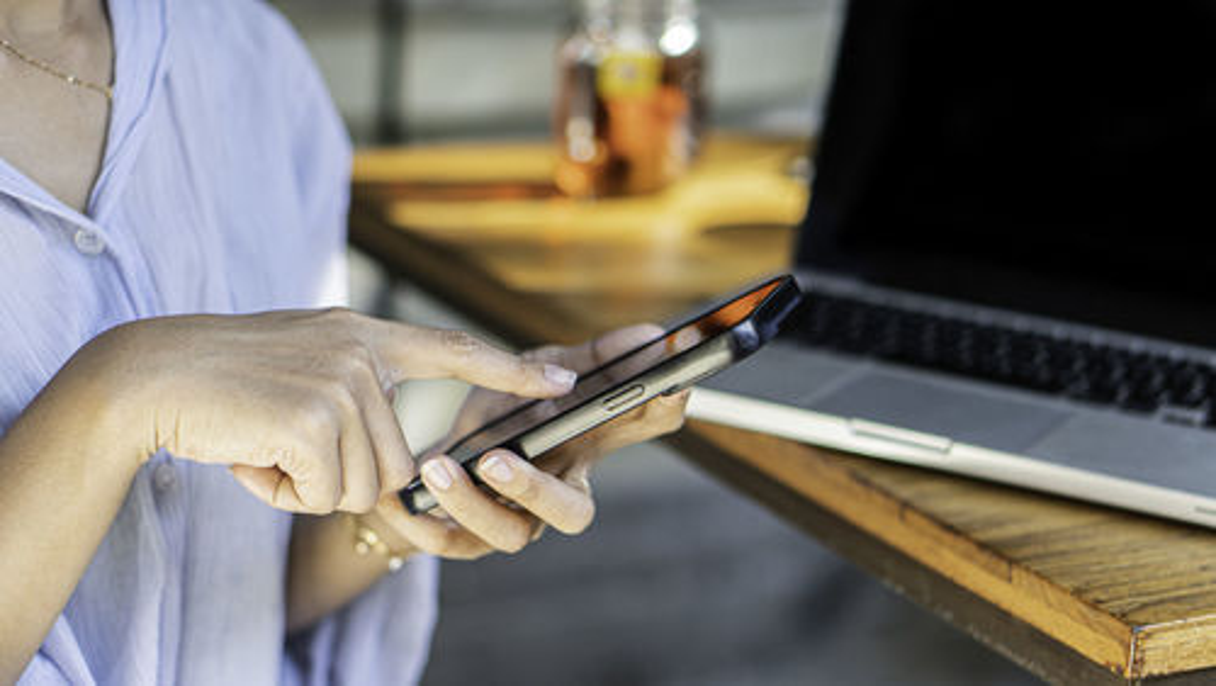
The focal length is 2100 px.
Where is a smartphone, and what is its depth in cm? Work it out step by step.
Pixel: (628, 378)
Opposite edges: (400, 495), (798, 295)
Size in the image = √((798 - 400)² + (495 - 295)²) = 445 px
Real size ≈ 14.5 cm
Depth = focal length × real size / size in the image = 2100 × 14.5 / 445 = 68.4 cm
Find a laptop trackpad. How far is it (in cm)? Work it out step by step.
Pixel: (942, 409)
Opposite edges: (811, 402), (1056, 424)
Size in the image = √((1056 - 811)² + (424 - 402)²) = 246 px
Real size ≈ 9.5 cm
Depth = focal length × real size / size in the image = 2100 × 9.5 / 246 = 81.1 cm
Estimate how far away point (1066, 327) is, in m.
0.920
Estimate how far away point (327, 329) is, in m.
0.664
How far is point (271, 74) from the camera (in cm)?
88.6
